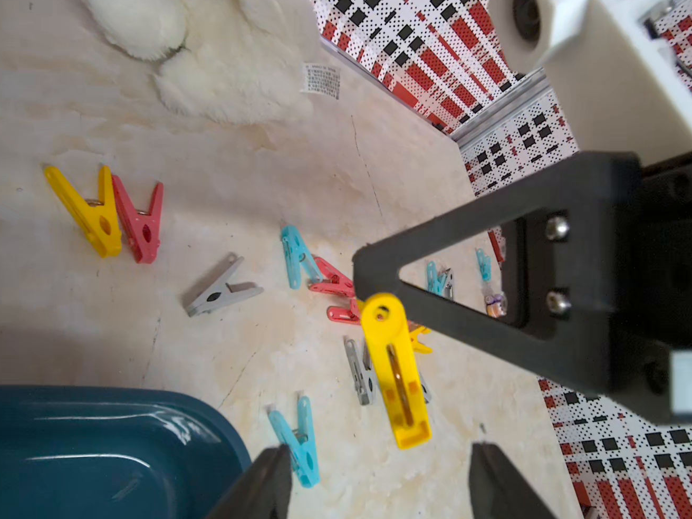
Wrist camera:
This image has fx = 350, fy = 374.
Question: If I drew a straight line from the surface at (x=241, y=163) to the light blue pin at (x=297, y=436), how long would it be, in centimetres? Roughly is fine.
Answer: Roughly 22 centimetres.

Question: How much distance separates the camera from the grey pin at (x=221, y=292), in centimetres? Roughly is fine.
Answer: Roughly 26 centimetres from the viewpoint.

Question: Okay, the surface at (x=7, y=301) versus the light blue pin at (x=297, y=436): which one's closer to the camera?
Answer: I'd say the surface at (x=7, y=301).

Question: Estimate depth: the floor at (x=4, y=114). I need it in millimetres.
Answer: I'd estimate 222 millimetres.

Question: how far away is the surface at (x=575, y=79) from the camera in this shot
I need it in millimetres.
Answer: Roughly 120 millimetres from the viewpoint.

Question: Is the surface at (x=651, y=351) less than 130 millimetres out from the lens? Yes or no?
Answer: Yes

